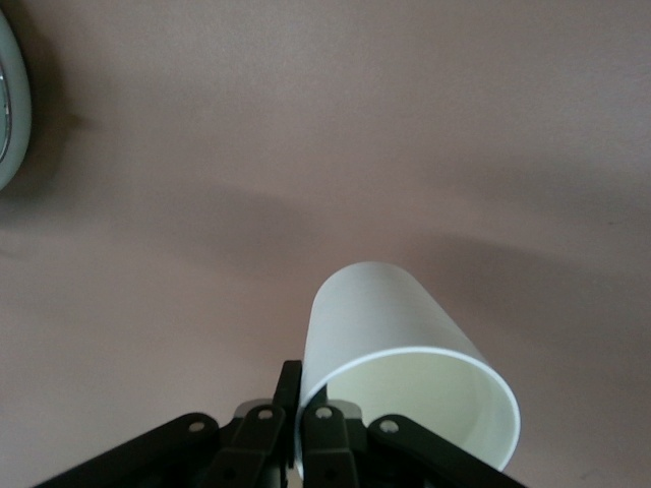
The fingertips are 19.9 centimetres off the table.
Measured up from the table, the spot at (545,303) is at 0.0 centimetres.
